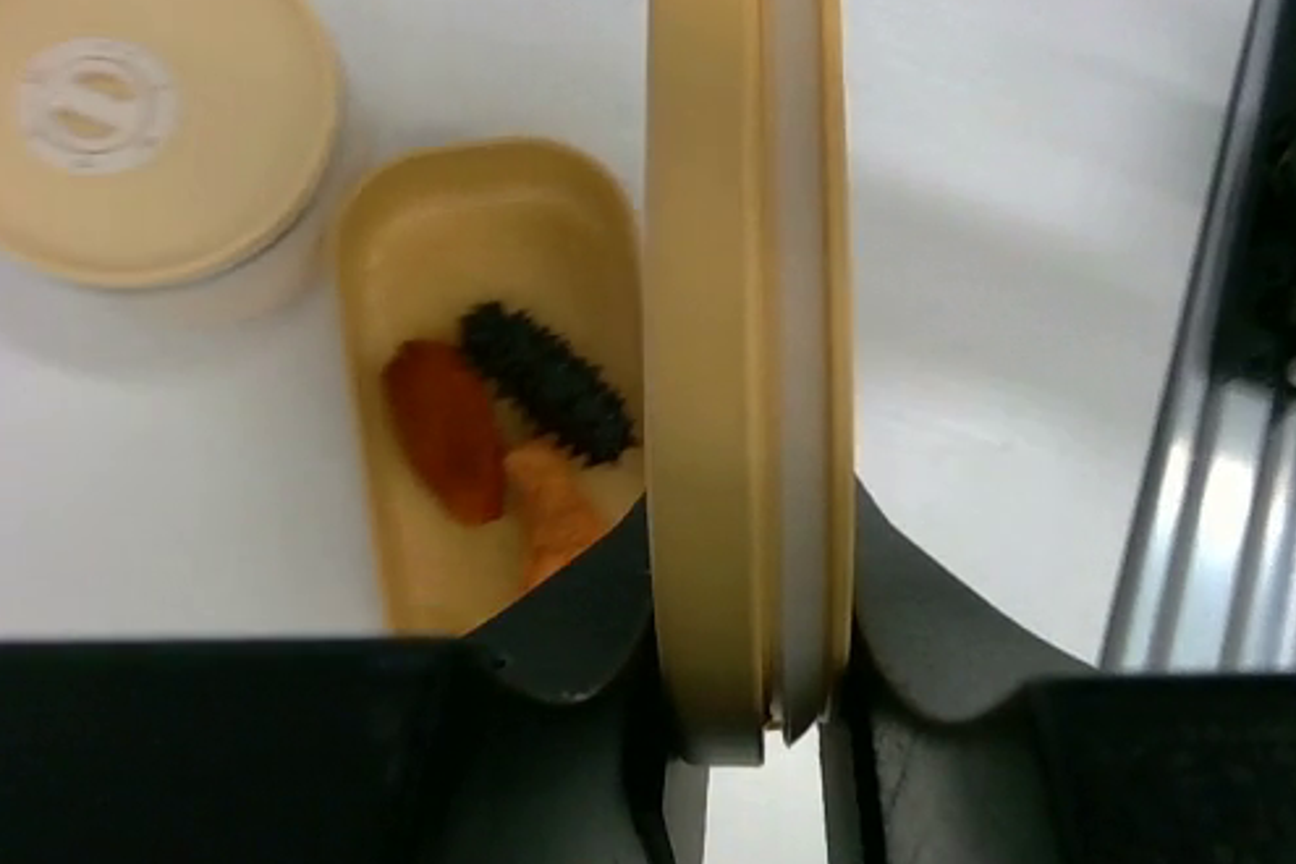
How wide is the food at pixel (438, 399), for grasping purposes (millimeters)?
Close to 31 millimeters.

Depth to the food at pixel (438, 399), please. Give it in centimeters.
It's roughly 34.4 centimeters from the lens.

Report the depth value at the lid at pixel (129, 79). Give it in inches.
Close to 11.8 inches.

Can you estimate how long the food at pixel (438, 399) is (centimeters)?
It comes to about 6.6 centimeters.

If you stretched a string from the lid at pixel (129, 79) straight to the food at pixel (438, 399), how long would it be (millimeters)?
Straight line: 133 millimeters.

